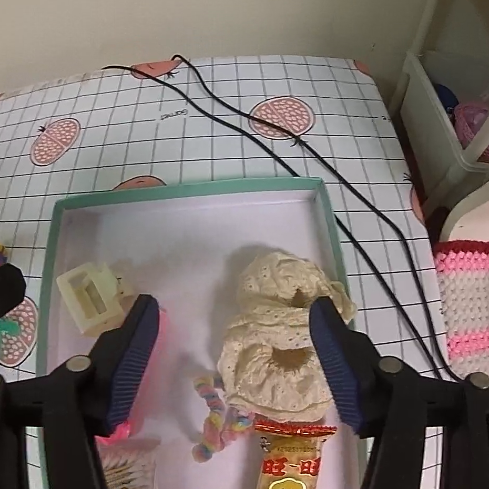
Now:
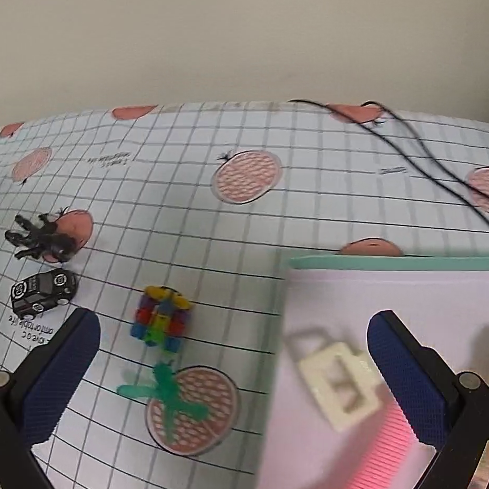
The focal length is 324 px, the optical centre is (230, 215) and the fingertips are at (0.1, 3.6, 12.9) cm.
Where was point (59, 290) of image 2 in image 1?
out of view
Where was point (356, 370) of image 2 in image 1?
[99, 284]
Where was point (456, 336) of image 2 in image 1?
[211, 256]
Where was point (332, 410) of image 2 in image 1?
[78, 317]
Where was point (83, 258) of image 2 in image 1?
out of view
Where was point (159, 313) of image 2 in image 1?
out of view
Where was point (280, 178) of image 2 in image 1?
[77, 138]
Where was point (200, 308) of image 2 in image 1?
[15, 251]
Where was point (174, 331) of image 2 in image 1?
out of view
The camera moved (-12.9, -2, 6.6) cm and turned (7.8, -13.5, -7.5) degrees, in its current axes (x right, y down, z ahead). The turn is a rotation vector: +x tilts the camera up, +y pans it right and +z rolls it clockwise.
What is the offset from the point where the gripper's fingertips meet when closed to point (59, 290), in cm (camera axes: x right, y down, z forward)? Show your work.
Same point in image 1: out of view, so can't triangulate
Depth by eye ~ 25.5 cm
Right of the camera ~ -15.2 cm
Down from the camera ~ 6.7 cm
Offset = (right, down, depth) - fingertips = (-15.2, 6.7, 25.5) - (0.1, 3.6, 12.9) = (-15.3, 3.1, 12.6) cm
Would closing now pinch that exact spot? no
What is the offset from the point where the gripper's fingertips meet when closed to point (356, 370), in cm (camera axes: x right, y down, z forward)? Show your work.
Same point in image 1: (99, 284)
Lens distortion: too large to triangulate
Depth by eye ~ 17.0 cm
Right of the camera ~ 7.6 cm
Down from the camera ~ 9.4 cm
Offset = (right, down, depth) - fingertips = (7.6, 9.4, 17.0) - (0.1, 3.6, 12.9) = (7.5, 5.8, 4.1) cm
Would closing now pinch that exact spot? no
